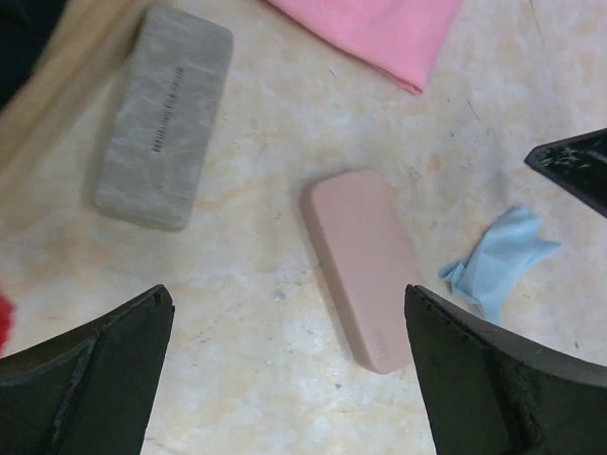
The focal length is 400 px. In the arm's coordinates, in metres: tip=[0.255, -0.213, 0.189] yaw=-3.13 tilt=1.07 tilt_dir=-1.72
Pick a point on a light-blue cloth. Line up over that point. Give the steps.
Light-blue cloth: pixel (510, 248)
Where the gripper would land: (230, 305)
Gap right in the image ≈ 0.266 m
Gap up in the image ≈ 0.055 m
Image right, in the arm's axes = (cos(yaw), sin(yaw)) = (cos(-3.13), sin(-3.13)) = (-1.000, -0.012)
Image up, in the arm's axes = (-sin(yaw), cos(yaw)) = (0.012, -1.000)
Move = gap right × image right + gap up × image up = 0.266 × (-1.000, -0.012) + 0.055 × (0.012, -1.000) = (-0.265, -0.058) m
New position = tip + move = (0.255, -0.213) + (-0.265, -0.058) = (-0.010, -0.271) m
Length of the move = √((-0.265)² + (-0.058)²) = 0.271 m
Lined up before the move (within 0.02 m)? 0.271 ≥ 0.02, so no
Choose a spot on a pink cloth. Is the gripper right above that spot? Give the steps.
Pink cloth: pixel (397, 36)
Where the gripper would land: (230, 305)
Gap right in the image ≈ 0.141 m
Gap up in the image ≈ 0.241 m
Image right, in the arm's axes = (cos(yaw), sin(yaw)) = (cos(-3.13), sin(-3.13)) = (-1.000, -0.012)
Image up, in the arm's axes = (-sin(yaw), cos(yaw)) = (0.012, -1.000)
Move = gap right × image right + gap up × image up = 0.141 × (-1.000, -0.012) + 0.241 × (0.012, -1.000) = (-0.138, -0.243) m
New position = tip + move = (0.255, -0.213) + (-0.138, -0.243) = (0.117, -0.456) m
Length of the move = √((-0.138)² + (-0.243)²) = 0.279 m
Lined up (within 0.02 m)? 0.279 ≥ 0.02, so no
